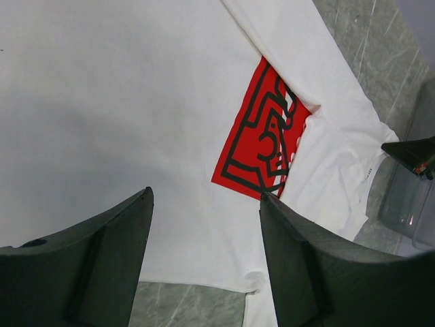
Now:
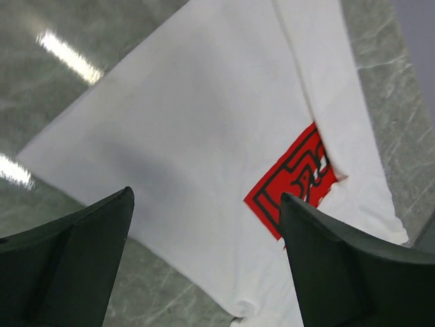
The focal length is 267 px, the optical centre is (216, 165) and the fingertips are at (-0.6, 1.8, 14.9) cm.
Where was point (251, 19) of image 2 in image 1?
out of view
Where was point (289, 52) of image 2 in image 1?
out of view
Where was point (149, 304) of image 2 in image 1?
[152, 325]
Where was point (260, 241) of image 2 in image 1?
[247, 211]
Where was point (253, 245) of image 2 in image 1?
[240, 219]
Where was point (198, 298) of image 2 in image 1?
[203, 293]
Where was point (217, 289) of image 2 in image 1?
[219, 277]
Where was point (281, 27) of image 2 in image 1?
out of view
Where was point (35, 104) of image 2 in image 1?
out of view
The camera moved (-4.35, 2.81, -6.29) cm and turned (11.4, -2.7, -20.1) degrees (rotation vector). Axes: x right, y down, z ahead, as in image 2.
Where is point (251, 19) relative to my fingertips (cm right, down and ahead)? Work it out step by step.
Same point in image 1: out of view, so can't triangulate
Depth: about 29.9 cm
Right of the camera: about 3.9 cm
Down from the camera: about -16.5 cm
Offset = (right, down, depth) - fingertips = (3.9, -16.5, 29.9) - (-0.6, 1.8, 14.9) = (4.5, -18.3, 15.0) cm
Between the fingers? no
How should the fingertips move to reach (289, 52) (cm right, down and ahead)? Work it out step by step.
Same point in image 1: out of view, so can't triangulate
Depth: about 33.5 cm
Right of the camera: about 9.3 cm
Down from the camera: about -14.3 cm
Offset = (right, down, depth) - fingertips = (9.3, -14.3, 33.5) - (-0.6, 1.8, 14.9) = (9.9, -16.1, 18.6) cm
Between the fingers? no
